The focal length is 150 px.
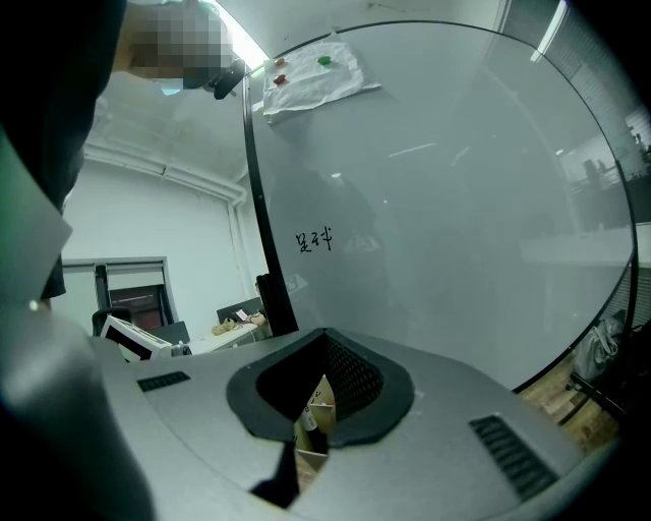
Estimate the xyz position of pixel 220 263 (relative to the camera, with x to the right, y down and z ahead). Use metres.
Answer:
(-1.584, 0.075, 2.041)

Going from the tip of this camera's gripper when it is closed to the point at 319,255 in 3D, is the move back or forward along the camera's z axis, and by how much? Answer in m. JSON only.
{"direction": "forward", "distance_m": 0.085}

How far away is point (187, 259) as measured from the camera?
1598 mm

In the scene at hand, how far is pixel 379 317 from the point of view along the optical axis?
0.173m

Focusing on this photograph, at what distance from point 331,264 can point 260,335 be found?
1.806 meters

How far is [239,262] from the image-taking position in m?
2.322

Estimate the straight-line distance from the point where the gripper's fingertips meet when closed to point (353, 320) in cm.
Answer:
8.9

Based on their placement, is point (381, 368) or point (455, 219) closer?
point (381, 368)

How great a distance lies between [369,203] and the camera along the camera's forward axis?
0.173 m

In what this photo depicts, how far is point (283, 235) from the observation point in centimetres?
20.5

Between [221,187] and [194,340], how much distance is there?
227.9 centimetres

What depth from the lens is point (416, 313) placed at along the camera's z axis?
16.1cm

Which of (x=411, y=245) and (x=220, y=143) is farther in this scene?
(x=220, y=143)

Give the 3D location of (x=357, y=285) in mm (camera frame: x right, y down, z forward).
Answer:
(38, 33, 180)

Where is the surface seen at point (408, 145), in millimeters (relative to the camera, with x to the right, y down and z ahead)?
(105, -144, 156)

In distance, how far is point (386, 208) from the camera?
16.8 centimetres

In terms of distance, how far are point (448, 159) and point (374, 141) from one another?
97 mm

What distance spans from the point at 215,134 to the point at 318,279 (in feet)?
9.806

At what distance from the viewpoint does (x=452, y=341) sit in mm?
148

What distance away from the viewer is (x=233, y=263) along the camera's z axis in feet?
7.411

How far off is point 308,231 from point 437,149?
20.2 centimetres

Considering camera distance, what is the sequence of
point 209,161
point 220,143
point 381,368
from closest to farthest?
point 381,368 < point 220,143 < point 209,161

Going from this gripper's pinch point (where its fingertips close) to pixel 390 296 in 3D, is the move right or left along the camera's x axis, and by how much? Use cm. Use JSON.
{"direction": "right", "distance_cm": 8.2}

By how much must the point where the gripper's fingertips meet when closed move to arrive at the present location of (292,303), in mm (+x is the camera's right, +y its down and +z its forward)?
(-39, 10, 97)

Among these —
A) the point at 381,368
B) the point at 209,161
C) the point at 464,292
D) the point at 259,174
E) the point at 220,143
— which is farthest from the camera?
the point at 209,161

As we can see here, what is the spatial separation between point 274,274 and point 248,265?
2.610 meters

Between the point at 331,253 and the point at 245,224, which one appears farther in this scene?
the point at 245,224
